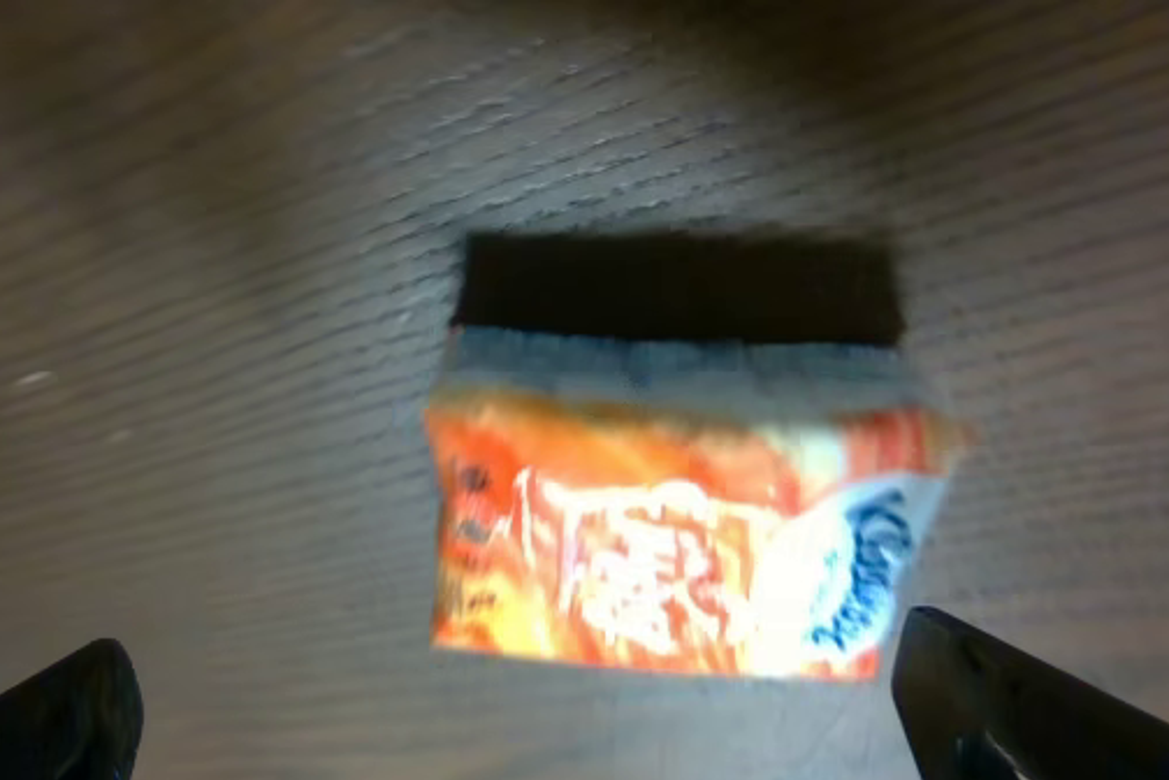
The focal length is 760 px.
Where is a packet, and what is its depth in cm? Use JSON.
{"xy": [692, 486], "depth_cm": 10.0}
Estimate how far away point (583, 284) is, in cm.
11.4
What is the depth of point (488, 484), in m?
0.105
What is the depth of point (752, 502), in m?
0.100
